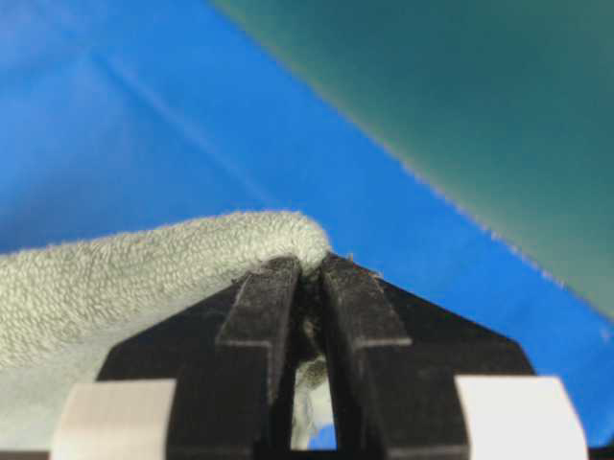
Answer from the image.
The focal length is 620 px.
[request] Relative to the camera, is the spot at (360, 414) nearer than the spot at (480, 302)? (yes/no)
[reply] Yes
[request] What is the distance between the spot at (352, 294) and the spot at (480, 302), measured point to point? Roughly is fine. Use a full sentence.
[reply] From the spot at (352, 294) to the spot at (480, 302) it is 17 inches.
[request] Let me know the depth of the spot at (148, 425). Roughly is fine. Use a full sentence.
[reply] The distance between the lens and the spot at (148, 425) is 3 inches.
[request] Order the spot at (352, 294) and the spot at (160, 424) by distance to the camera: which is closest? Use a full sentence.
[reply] From the camera's viewpoint, the closer of the spot at (352, 294) and the spot at (160, 424) is the spot at (160, 424).
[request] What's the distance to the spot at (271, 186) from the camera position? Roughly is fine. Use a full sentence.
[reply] The depth at the spot at (271, 186) is 21 inches.
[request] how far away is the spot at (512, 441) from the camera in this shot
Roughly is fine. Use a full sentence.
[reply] From where the picture was taken, the spot at (512, 441) is about 3 inches away.
